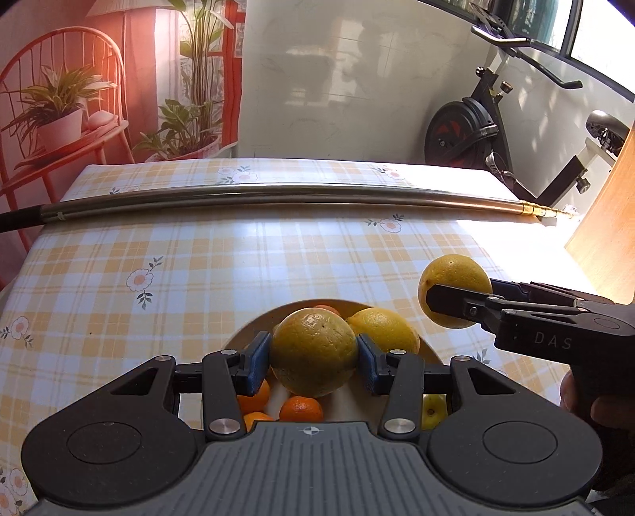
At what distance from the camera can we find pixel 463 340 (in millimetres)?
280

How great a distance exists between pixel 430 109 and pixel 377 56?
1.428ft

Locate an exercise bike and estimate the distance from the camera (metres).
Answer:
[468,135], 1.084 metres

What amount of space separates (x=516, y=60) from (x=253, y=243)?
1597 millimetres

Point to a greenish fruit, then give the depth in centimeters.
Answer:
[433, 409], 17.8 centimeters

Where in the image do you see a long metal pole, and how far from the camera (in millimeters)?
(278,193), 379 millimeters

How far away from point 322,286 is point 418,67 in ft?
4.819

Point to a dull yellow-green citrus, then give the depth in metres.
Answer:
(314, 353), 0.122 metres

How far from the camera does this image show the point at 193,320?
25.8cm

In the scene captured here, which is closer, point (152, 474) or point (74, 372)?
point (152, 474)

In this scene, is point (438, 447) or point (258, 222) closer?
point (438, 447)

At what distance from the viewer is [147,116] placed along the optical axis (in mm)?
739

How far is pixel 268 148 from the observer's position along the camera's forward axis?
141.7cm

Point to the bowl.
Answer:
[254,332]

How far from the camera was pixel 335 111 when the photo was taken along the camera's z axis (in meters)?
1.340

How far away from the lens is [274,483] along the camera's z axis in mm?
44

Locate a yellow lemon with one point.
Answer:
[383,328]

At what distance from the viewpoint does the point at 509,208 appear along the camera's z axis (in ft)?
1.559

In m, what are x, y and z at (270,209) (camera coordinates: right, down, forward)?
(-0.055, -0.078, 0.385)

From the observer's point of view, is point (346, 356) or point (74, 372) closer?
point (346, 356)

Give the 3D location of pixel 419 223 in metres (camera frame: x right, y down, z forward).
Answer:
(0.157, -0.066, 0.412)

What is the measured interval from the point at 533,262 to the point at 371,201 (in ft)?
0.984

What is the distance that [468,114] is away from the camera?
1065 millimetres
